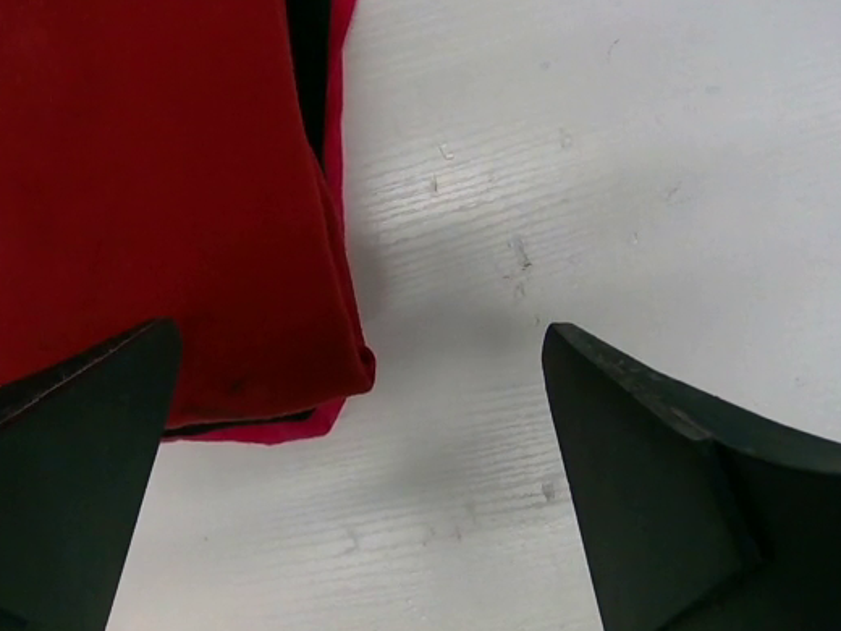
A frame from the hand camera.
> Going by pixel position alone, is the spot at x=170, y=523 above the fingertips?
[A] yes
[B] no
[B]
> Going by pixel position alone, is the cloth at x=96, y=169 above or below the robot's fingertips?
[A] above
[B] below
[A]
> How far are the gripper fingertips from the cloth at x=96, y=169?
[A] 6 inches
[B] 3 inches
[B]
